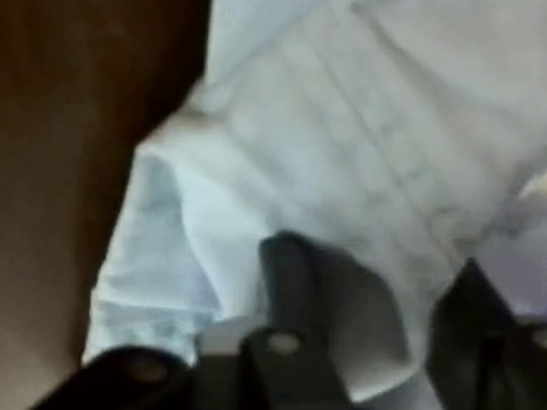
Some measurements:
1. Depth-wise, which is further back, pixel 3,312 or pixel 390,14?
pixel 3,312
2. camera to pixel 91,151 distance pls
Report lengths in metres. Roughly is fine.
0.16 meters
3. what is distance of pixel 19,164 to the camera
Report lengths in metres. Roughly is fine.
0.14 meters
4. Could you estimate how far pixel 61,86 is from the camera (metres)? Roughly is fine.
0.14 meters
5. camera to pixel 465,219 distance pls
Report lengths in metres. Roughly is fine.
0.15 meters
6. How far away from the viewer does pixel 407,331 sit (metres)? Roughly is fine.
0.15 meters
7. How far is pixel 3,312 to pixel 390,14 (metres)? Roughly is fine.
0.09 meters
